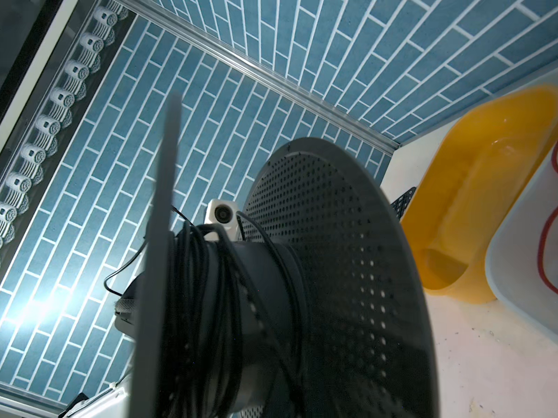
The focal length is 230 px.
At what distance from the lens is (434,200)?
0.367m

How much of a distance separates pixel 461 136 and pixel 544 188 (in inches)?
7.03

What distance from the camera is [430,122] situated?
1.864ft

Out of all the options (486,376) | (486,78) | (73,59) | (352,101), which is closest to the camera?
(486,376)

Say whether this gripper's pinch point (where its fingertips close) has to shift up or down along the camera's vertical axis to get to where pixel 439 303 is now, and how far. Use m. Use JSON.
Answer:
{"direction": "down", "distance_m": 0.073}

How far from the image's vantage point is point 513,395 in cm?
19.6

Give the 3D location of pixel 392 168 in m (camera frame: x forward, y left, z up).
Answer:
(0.651, -0.324, 0.106)

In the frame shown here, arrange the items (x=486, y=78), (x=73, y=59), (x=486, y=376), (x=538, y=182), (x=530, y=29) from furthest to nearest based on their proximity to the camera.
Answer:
(x=73, y=59) → (x=486, y=78) → (x=530, y=29) → (x=486, y=376) → (x=538, y=182)

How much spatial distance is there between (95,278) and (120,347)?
0.619 ft

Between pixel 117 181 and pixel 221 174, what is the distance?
0.281 m

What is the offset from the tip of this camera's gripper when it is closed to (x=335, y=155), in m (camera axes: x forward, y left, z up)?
(0.017, -0.021, 0.077)

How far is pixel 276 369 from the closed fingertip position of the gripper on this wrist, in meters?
0.016

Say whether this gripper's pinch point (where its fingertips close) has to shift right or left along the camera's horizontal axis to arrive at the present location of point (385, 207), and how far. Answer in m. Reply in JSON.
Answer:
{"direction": "right", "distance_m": 0.032}

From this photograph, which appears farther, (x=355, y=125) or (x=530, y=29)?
(x=355, y=125)

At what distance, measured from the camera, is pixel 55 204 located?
0.676 meters

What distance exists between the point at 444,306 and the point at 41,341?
3.112ft

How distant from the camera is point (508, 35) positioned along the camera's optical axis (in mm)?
329

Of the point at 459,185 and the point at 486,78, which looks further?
the point at 486,78

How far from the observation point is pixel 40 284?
665mm

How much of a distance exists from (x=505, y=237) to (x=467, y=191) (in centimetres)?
17.0

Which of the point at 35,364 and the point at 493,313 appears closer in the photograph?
the point at 493,313

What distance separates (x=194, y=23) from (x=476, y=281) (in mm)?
831

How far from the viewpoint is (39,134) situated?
67.6cm

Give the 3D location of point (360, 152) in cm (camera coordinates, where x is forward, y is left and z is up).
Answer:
(74.3, -26.5, 16.8)

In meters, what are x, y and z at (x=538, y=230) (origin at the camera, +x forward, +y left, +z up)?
(0.203, -0.246, -0.018)

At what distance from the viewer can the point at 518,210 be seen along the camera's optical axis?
0.667ft

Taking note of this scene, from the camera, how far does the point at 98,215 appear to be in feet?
2.235
